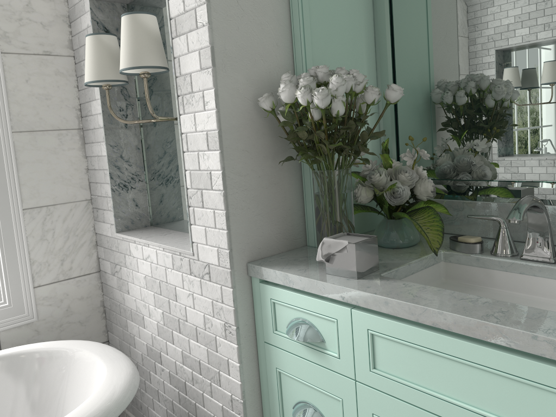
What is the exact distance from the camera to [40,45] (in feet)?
7.62

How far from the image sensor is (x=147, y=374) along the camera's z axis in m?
2.26

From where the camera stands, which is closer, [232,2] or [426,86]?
[232,2]

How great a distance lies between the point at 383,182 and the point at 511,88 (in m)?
0.53

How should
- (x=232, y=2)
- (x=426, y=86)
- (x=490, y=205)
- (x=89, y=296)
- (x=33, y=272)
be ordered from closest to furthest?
1. (x=232, y=2)
2. (x=490, y=205)
3. (x=426, y=86)
4. (x=33, y=272)
5. (x=89, y=296)

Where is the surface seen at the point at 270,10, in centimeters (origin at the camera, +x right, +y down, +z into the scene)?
(-3, -63, 170)

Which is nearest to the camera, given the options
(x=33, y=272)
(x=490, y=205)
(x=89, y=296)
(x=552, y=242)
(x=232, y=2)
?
(x=552, y=242)

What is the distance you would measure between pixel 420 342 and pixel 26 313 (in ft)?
6.38

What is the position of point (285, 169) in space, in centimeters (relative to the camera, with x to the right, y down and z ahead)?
(3, -7, 177)

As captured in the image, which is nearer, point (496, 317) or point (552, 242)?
point (496, 317)

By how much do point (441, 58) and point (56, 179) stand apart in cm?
186

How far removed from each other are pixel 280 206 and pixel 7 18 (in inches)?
62.6

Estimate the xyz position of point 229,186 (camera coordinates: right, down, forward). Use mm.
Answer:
(-160, -6, 1606)

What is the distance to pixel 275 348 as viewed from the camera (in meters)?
1.62

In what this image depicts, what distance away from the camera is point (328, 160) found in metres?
1.54

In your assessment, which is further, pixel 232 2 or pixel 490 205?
pixel 490 205

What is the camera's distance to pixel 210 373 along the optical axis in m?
1.81

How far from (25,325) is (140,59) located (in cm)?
146

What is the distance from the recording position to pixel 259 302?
165 centimetres

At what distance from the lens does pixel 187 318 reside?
1899 mm

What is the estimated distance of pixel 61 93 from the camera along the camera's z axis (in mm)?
2391

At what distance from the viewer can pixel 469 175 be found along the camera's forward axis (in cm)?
178

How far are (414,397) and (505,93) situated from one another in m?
1.05
